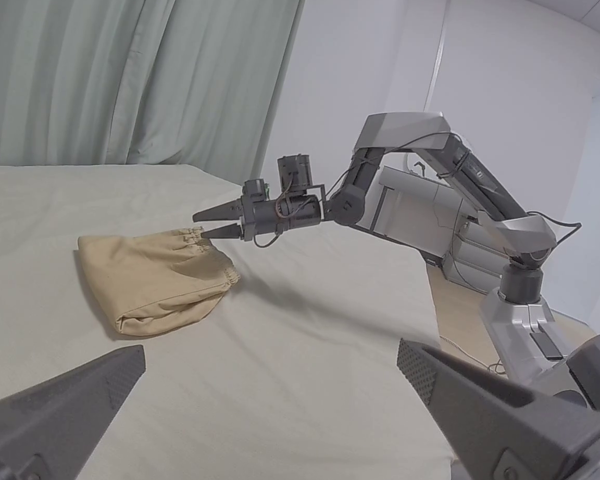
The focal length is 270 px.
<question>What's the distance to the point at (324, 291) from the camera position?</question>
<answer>The camera is 0.61 m from the point at (324, 291).</answer>
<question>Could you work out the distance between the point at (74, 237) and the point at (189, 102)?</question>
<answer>They're about 1.23 m apart.</answer>
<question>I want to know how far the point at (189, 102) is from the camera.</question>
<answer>That's 1.36 m.</answer>
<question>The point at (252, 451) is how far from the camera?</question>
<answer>Around 0.24 m.</answer>
